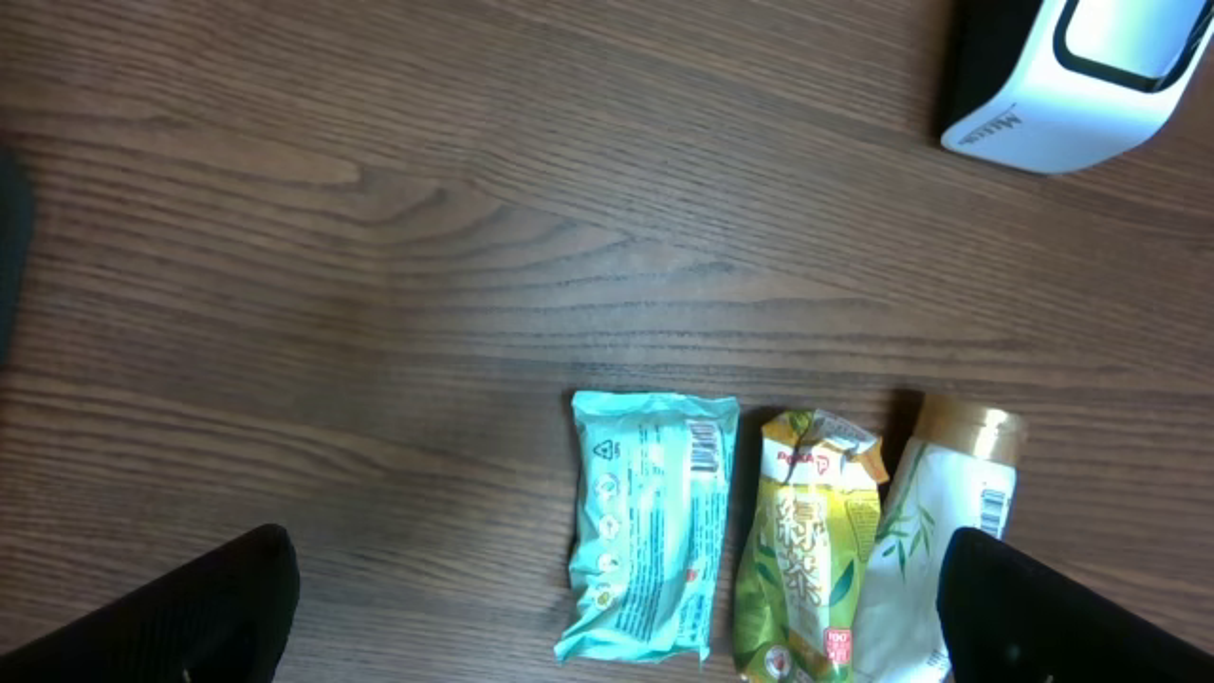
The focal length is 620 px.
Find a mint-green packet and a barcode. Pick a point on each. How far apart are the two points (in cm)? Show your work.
Mint-green packet: at (659, 437), depth ≈ 28.9 cm
Barcode: at (706, 437), depth ≈ 29.5 cm
Difference in the image plane ≈ 2.3 cm
Depth difference = 29.5 − 28.9 = 0.6 cm
Distance = √(difference in the image plane² + depth difference²) = √(2.3² + 0.6²) = 2.4 cm
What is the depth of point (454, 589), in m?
0.297
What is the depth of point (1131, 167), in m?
0.362
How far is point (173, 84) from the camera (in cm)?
26.8
